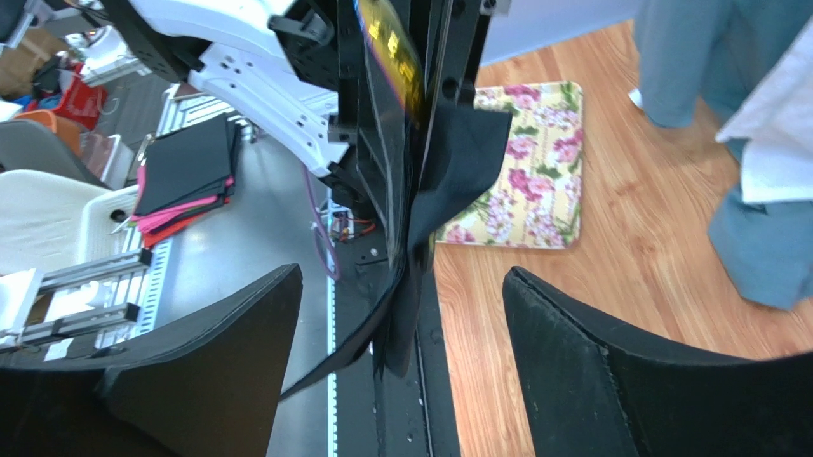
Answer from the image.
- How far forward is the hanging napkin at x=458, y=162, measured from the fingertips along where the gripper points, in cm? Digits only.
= 4.1
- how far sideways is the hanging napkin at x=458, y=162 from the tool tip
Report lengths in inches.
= right: 0.9
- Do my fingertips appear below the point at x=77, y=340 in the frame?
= no
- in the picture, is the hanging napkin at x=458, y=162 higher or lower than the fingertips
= higher
